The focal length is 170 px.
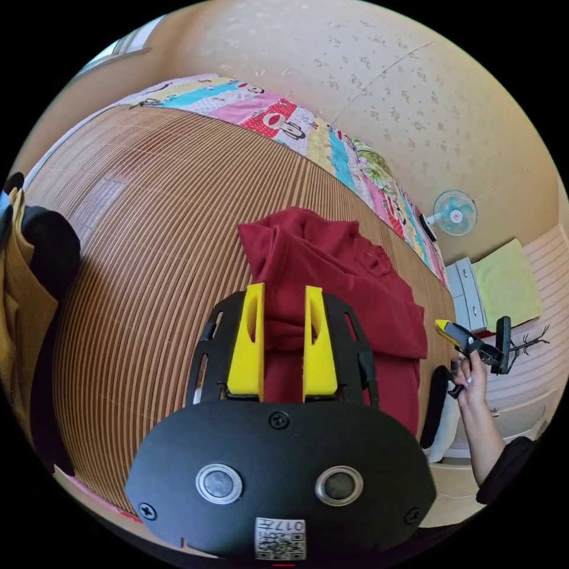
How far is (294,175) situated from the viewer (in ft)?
1.11

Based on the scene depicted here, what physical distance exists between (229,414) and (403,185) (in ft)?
5.22

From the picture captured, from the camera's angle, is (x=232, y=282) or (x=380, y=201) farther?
(x=380, y=201)

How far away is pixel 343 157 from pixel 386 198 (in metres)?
0.30

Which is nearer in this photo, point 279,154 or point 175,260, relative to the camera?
point 175,260

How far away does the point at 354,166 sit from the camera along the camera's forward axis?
62.5 centimetres

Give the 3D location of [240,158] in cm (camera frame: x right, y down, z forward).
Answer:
(-9.6, -27.7, 27.6)

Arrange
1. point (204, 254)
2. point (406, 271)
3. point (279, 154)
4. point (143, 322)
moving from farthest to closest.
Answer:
point (406, 271) > point (279, 154) > point (204, 254) > point (143, 322)

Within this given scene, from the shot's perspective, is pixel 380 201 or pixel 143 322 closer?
pixel 143 322

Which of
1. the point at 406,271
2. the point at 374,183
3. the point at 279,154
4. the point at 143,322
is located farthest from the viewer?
the point at 374,183

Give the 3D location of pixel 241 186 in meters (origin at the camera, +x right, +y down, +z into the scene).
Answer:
(-0.078, -0.181, 0.250)

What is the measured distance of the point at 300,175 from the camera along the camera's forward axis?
349 mm

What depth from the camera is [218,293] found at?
0.18 metres

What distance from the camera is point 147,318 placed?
13.9cm

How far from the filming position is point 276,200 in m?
0.28

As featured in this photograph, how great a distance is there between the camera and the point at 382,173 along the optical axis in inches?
27.50

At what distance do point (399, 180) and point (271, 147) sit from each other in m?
1.20

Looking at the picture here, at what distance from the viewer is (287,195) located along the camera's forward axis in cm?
29.7

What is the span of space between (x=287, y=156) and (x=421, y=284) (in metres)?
0.67

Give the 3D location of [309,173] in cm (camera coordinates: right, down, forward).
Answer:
(6.1, -30.6, 37.2)

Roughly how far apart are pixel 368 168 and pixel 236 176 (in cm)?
81.1

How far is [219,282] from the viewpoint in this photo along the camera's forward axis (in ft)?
0.62

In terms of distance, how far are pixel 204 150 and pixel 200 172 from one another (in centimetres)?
8.2
